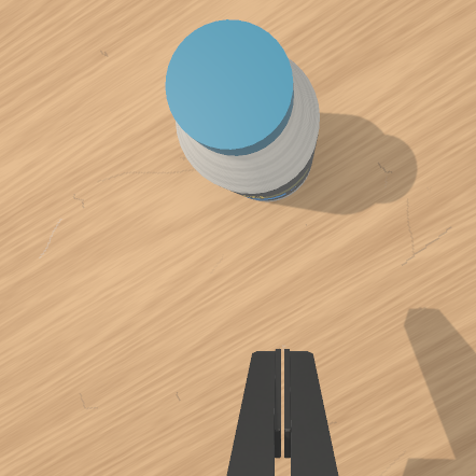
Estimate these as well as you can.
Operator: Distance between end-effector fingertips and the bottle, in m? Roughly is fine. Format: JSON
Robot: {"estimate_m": 0.06}
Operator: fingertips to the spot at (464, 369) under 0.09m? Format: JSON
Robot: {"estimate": false}
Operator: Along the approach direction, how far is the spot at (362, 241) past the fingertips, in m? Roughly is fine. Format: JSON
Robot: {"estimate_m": 0.14}
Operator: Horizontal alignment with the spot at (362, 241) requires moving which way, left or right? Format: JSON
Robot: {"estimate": "right"}
